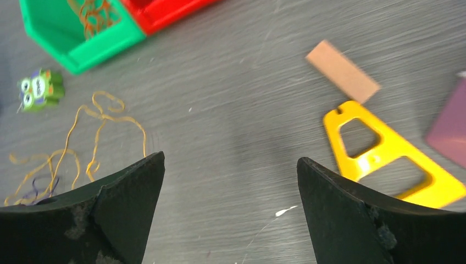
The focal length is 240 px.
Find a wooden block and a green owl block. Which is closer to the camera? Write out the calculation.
Wooden block: pixel (358, 85), depth ≈ 23.4 cm
Green owl block: pixel (41, 87), depth ≈ 35.0 cm
Compare the depths: 23.4 < 35.0
Closer to the camera: wooden block
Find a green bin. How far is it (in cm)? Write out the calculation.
Pixel: (54, 27)
Edges: (30, 37), (145, 37)
Span in pixels = 145 − 30 = 115 px
True span ≈ 13.5 cm
Depth = focal length × true span / span in pixels = 240 × 13.5 / 115 = 28.2 cm
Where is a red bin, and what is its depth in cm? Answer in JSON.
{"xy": [154, 13], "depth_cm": 27.3}
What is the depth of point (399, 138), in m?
0.22
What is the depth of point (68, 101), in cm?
35.9
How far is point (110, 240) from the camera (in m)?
0.09
